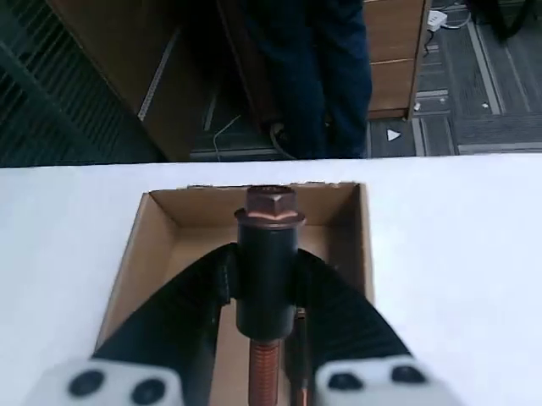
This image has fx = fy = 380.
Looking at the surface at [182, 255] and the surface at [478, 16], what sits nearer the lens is the surface at [182, 255].
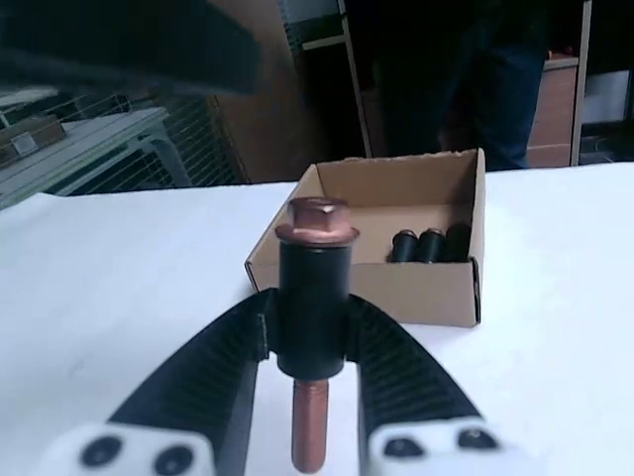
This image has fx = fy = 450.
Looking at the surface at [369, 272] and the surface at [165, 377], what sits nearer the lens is the surface at [165, 377].
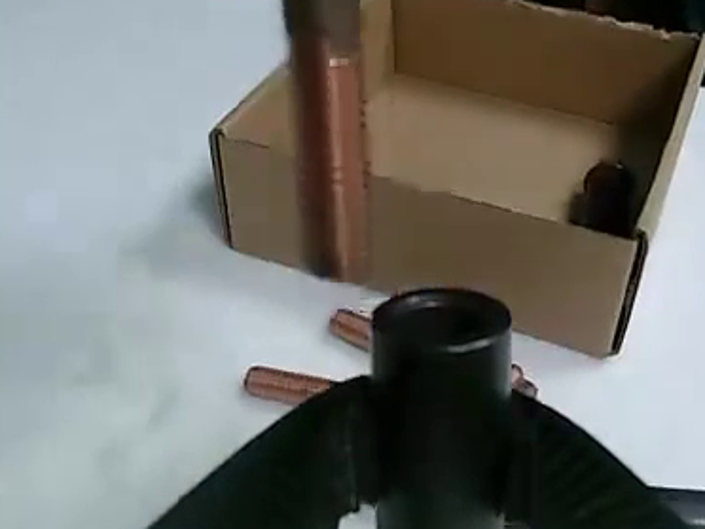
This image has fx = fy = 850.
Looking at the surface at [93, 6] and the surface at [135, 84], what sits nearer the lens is the surface at [135, 84].
